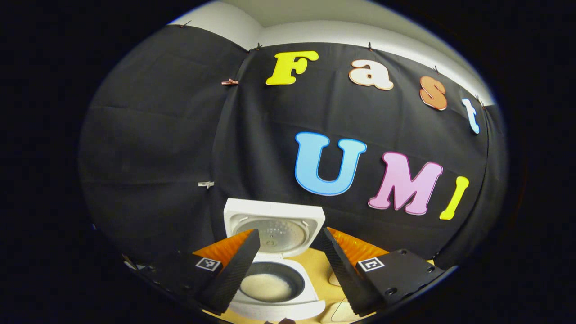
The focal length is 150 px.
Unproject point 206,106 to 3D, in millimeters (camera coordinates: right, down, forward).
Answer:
(-477, -391, 665)

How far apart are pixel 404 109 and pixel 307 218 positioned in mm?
666

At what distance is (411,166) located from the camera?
45.7cm

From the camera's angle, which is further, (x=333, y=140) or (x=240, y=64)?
(x=240, y=64)

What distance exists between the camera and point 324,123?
0.619 metres

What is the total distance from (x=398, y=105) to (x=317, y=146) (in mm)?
468

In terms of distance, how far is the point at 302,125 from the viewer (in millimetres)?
661

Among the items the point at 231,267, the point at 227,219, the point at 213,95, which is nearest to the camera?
the point at 231,267

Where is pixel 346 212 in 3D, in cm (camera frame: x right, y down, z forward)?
(26.8, 24.5, 59.8)

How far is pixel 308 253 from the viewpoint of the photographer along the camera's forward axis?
597mm

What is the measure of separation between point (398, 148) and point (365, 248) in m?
0.586

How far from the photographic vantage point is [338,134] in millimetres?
602

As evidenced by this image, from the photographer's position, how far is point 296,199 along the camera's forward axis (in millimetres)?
694

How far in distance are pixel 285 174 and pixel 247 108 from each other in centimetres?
47.1

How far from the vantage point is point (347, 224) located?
59.4 centimetres

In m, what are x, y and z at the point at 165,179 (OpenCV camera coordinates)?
(-0.645, 0.082, 0.545)

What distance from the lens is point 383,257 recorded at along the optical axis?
0.063 m

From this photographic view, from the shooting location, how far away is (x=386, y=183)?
52.7 centimetres

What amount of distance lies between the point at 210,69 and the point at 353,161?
99.0cm

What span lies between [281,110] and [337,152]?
14.35 inches

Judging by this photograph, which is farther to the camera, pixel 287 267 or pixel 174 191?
pixel 174 191

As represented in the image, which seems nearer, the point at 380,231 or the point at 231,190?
the point at 380,231

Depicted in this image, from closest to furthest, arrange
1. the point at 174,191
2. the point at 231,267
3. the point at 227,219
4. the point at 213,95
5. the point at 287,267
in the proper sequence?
the point at 231,267 < the point at 227,219 < the point at 287,267 < the point at 174,191 < the point at 213,95
